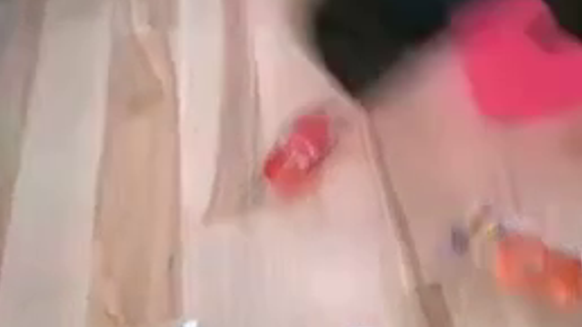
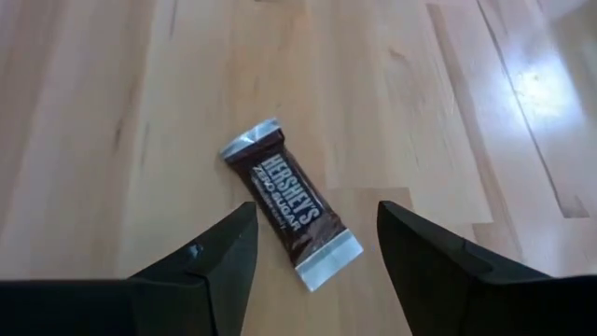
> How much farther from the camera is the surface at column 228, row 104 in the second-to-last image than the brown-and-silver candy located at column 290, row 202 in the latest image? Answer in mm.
278 millimetres.
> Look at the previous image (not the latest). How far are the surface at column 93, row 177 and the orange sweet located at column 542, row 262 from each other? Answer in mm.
233 millimetres.
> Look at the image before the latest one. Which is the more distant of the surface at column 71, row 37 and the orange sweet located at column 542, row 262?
The surface at column 71, row 37.
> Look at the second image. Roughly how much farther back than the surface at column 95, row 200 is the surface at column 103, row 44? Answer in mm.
30 millimetres.
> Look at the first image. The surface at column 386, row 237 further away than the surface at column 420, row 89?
No.
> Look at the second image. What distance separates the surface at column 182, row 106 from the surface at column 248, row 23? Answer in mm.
68 millimetres.
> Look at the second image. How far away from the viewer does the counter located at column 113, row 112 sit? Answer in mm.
147 millimetres.
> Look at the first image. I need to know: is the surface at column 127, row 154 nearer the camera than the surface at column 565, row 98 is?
No.
